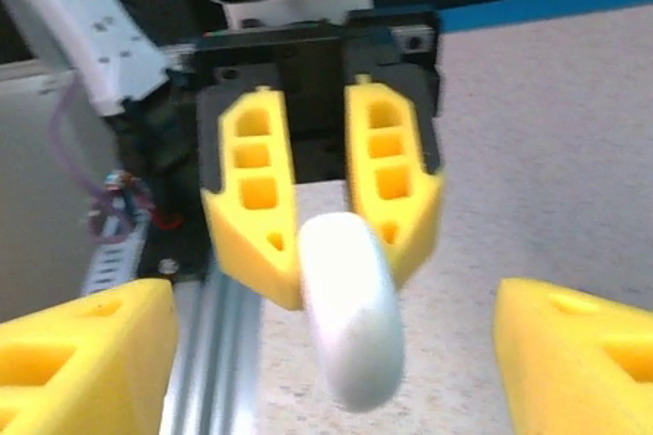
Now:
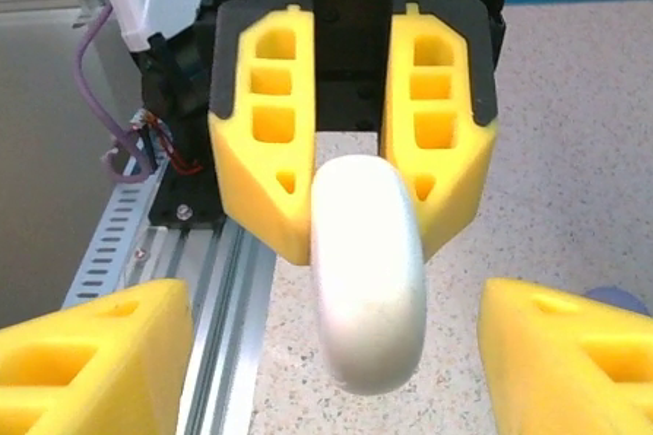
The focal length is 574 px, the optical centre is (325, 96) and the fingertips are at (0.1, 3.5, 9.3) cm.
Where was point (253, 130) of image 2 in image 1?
[242, 200]
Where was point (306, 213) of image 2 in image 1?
[295, 266]
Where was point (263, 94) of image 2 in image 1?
[247, 167]
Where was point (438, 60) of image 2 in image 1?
[390, 122]
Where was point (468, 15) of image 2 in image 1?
[409, 80]
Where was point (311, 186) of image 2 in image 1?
[297, 242]
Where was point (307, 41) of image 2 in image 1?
[279, 117]
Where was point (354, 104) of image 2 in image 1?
[321, 158]
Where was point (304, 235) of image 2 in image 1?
[296, 285]
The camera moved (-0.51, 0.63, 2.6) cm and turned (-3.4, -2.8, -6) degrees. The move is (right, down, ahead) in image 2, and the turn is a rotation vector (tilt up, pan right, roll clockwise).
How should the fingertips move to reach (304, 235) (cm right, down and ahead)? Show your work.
Same point in image 1: (296, 285)
Lens distortion: too large to triangulate
Depth ≈ 12.4 cm
Right of the camera = (x - centre x) · depth / focal length = (304 - 325) · 12.4 / 574 = -0.5 cm
Down from the camera = (y - centre y) · depth / focal length = (235 - 96) · 12.4 / 574 = 3.0 cm
From the fingertips = (right, down, depth) - fingertips = (-0.5, 3.0, 12.4) - (0.1, 3.5, 9.3) = (-0.6, -0.5, 3.1) cm
Would the fingertips close on that exact spot? no
